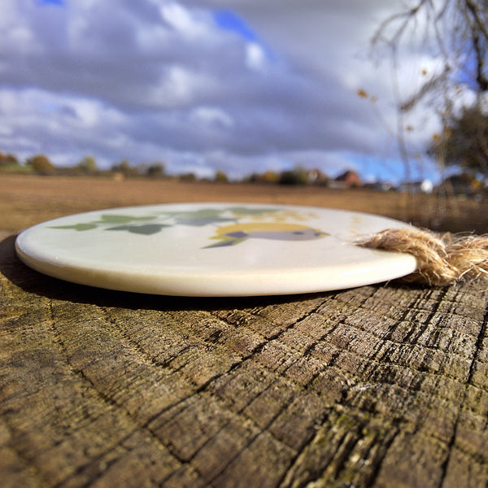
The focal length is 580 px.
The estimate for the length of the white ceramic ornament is 7.0 centimetres.
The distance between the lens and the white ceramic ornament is 10.3 centimetres.
